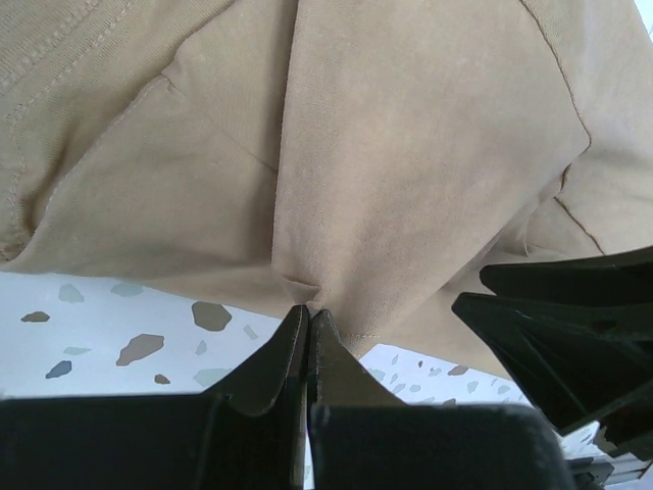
Question: The spot at pixel 206,331 is how far from the camera? A rough figure will do.
Answer: 19 cm.

Question: Out of the spot at pixel 93,255 and the spot at pixel 487,306, which one is the farther away?
Answer: The spot at pixel 487,306.

Question: Depth-wise, the spot at pixel 572,168 or the spot at pixel 442,254: which comes first?
Answer: The spot at pixel 442,254.

Question: Out of the spot at pixel 267,219 and the spot at pixel 563,198, which is closer in?
Answer: The spot at pixel 267,219.

Question: What is the Euclidean distance between the spot at pixel 487,306 and the spot at pixel 206,331? A rough figure will do.
Answer: 14 cm.

